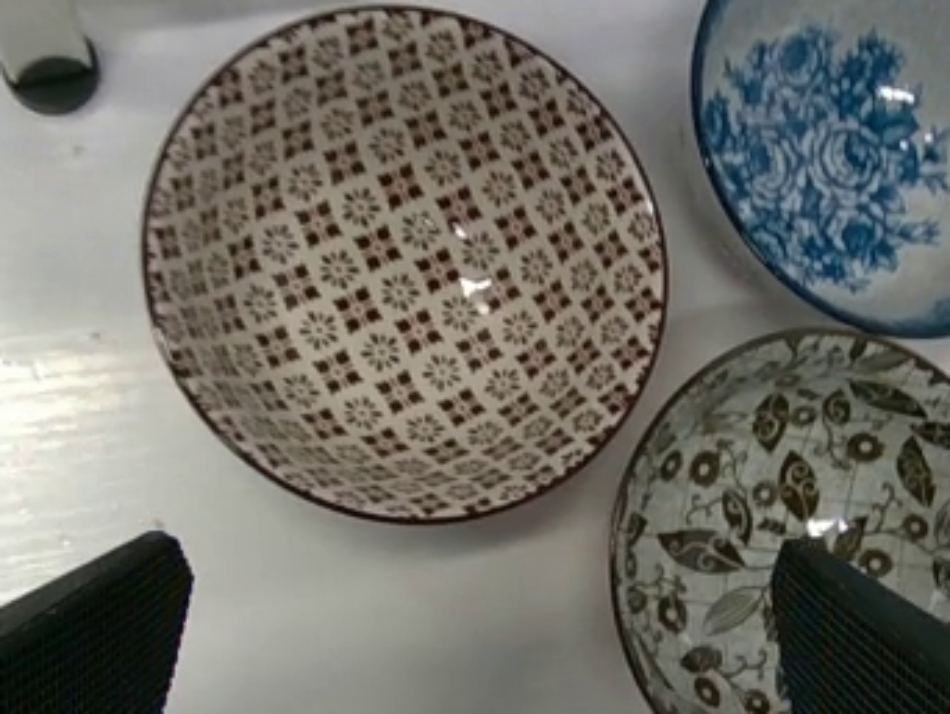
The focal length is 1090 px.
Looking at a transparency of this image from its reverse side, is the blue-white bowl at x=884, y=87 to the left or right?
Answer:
left
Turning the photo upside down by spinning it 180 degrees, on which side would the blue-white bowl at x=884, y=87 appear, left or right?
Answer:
left
